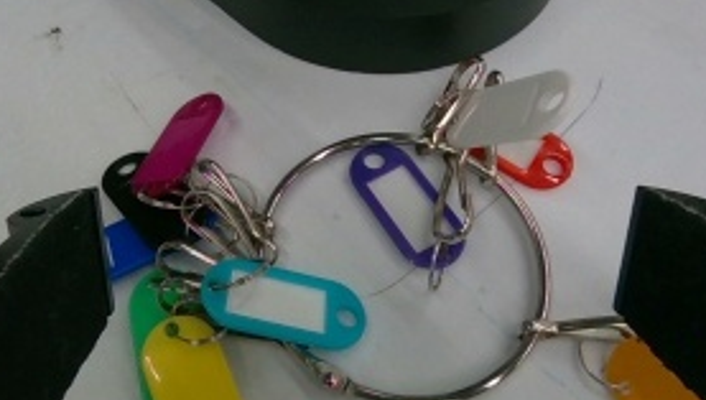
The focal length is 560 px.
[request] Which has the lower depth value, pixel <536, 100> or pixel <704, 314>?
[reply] Pixel <704, 314> is closer to the camera.
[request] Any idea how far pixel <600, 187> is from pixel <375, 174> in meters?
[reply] Somewhere around 0.073 m.
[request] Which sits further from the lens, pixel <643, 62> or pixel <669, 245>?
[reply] Pixel <643, 62> is further away.
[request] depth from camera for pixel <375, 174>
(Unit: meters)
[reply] Maybe 0.186 m.
